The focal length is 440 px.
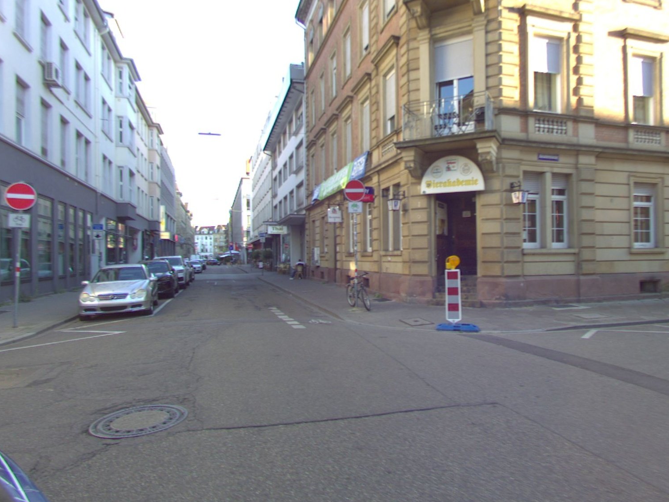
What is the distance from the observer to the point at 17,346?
8.59 m

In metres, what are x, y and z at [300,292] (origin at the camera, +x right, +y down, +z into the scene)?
(-1.48, 1.80, 19.67)

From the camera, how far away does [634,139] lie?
13.1 meters

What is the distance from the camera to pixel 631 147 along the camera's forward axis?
1301 centimetres

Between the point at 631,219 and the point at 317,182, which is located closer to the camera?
the point at 631,219

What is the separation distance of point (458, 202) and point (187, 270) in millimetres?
17346

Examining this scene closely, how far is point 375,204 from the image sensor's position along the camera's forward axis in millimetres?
15733

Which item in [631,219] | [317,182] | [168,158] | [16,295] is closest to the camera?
[631,219]

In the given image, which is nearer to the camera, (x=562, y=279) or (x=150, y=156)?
(x=562, y=279)

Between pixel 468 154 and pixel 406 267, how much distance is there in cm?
364

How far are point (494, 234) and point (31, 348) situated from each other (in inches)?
416

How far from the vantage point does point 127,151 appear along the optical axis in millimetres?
30938

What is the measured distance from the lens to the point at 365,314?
11.9 metres

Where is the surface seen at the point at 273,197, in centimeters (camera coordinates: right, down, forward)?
(-591, -514, 4406)

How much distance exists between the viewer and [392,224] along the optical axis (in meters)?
14.6

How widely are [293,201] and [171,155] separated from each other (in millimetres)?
42911

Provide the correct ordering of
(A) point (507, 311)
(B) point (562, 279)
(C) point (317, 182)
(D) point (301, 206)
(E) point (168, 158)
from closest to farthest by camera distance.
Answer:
(A) point (507, 311)
(B) point (562, 279)
(C) point (317, 182)
(D) point (301, 206)
(E) point (168, 158)

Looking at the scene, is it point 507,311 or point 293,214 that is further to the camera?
point 293,214

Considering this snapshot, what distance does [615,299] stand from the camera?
12.7 metres

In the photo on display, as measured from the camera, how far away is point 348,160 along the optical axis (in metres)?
20.3

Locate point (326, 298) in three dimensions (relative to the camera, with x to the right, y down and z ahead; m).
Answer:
(-0.26, 1.73, 16.70)

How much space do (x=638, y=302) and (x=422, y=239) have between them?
21.9 ft

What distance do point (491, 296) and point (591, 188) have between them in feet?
14.5
